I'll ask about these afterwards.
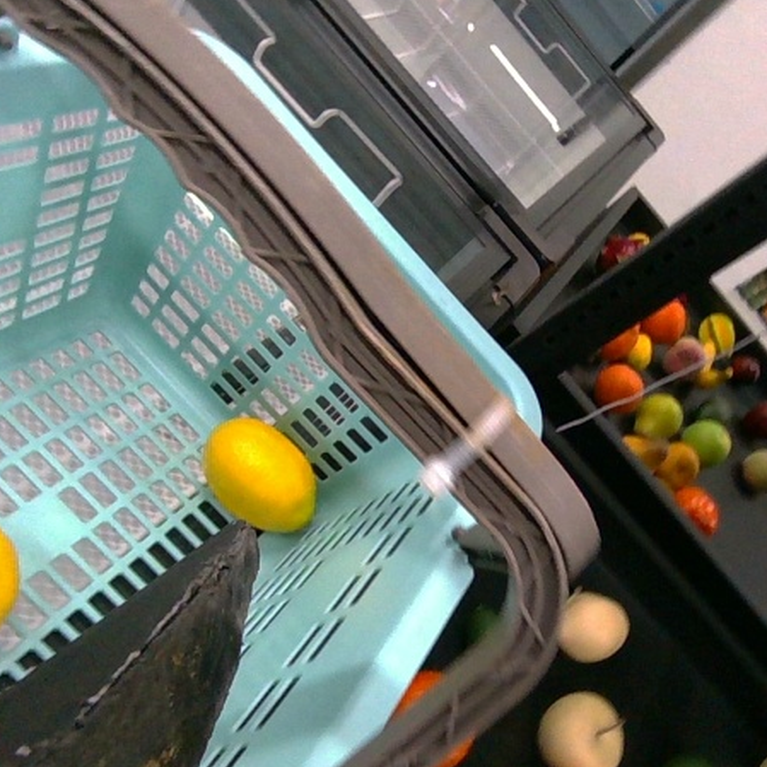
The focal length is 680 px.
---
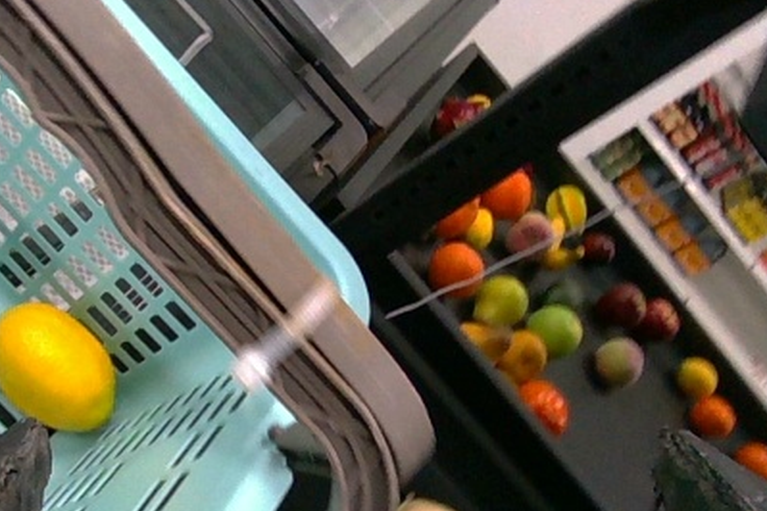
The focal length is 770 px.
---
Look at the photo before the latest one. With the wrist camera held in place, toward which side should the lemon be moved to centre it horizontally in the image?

Right

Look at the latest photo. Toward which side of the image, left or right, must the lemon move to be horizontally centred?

Right

